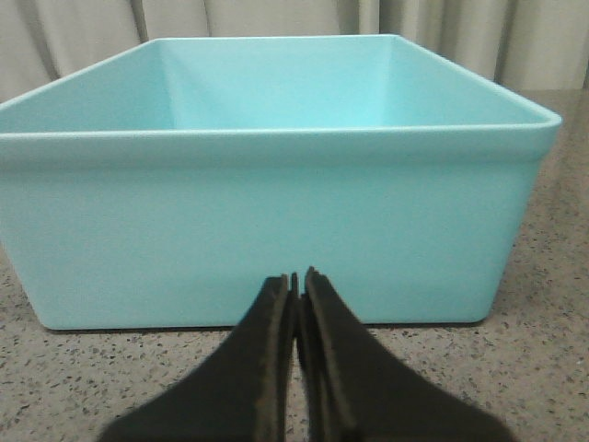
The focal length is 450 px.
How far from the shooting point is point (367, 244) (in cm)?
19.4

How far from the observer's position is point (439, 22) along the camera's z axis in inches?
26.60

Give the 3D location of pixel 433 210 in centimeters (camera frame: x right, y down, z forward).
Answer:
(5.7, 0.4, 18.5)

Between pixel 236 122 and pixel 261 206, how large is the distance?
313mm

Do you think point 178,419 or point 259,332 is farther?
point 259,332

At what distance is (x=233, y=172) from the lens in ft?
0.58

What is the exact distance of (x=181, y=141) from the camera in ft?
0.55

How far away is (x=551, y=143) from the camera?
0.566ft

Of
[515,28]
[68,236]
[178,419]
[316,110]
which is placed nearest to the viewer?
[178,419]

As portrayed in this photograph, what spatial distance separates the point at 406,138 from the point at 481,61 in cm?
57.7

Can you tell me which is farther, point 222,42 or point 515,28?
point 515,28

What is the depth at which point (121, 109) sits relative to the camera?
1.121ft

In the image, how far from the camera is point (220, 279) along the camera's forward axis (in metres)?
0.20

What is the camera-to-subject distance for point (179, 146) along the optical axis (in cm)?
16.9

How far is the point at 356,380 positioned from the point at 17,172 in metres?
0.16

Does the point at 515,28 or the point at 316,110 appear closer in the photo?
the point at 316,110

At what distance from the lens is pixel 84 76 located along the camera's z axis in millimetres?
286

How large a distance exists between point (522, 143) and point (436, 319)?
9.3 centimetres

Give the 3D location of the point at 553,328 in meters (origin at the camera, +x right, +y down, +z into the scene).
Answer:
(0.123, 0.061, 0.216)

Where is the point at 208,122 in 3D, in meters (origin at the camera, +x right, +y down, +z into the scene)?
(-0.092, -0.083, 0.481)

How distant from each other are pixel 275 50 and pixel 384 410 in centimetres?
42.8

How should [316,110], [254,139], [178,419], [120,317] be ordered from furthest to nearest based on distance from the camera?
[316,110] → [120,317] → [254,139] → [178,419]

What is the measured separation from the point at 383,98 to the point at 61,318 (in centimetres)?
35.5
